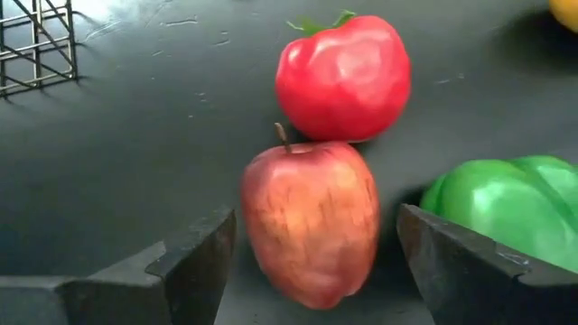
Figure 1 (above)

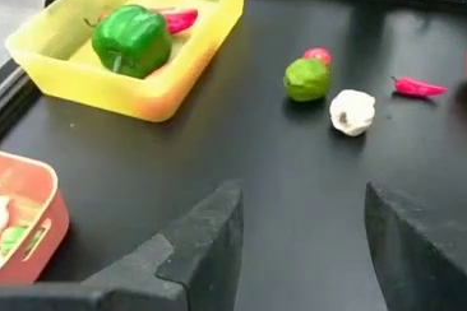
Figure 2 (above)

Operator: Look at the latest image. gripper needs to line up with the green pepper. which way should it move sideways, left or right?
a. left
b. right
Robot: a
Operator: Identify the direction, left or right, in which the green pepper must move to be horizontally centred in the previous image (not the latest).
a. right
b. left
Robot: b
